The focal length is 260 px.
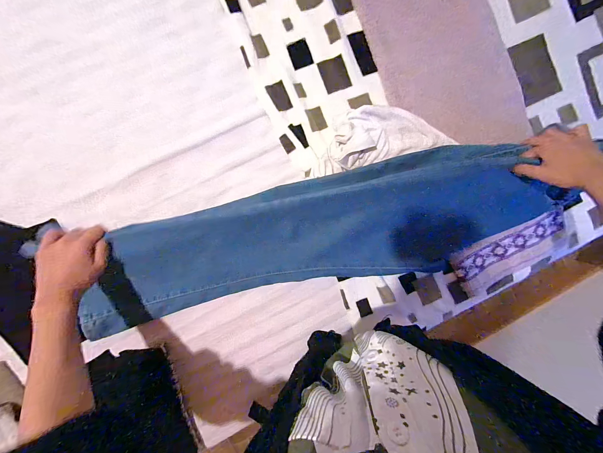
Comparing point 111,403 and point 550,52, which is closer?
point 111,403

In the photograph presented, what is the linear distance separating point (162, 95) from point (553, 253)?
85.9 cm

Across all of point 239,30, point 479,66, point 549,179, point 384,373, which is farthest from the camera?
point 479,66

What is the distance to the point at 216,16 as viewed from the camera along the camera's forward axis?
0.458 m

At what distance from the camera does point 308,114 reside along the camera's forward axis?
48.6 cm

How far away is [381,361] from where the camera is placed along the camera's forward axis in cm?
26.9

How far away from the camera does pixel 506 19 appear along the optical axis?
1.703 ft

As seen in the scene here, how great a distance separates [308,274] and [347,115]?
0.309 meters

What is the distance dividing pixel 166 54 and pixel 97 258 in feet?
1.260

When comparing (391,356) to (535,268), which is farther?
(535,268)

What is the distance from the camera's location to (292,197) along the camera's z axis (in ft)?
1.605

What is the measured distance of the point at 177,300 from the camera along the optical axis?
0.481 m

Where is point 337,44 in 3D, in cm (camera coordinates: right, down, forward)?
(6.7, -33.8, 47.9)

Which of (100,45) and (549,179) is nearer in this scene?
(549,179)

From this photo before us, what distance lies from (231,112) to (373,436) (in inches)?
19.95

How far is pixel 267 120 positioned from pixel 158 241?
11.52 inches

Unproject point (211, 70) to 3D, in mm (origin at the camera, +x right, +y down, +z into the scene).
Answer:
(-167, -288, 477)

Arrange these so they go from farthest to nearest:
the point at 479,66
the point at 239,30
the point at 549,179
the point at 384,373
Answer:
1. the point at 479,66
2. the point at 239,30
3. the point at 549,179
4. the point at 384,373

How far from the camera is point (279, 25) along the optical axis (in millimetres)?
471

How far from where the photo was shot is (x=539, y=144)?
416 mm

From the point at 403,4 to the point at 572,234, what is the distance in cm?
58.5

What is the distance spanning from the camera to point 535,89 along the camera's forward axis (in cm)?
55.8

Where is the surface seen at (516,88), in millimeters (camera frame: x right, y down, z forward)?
(434, -279, 520)
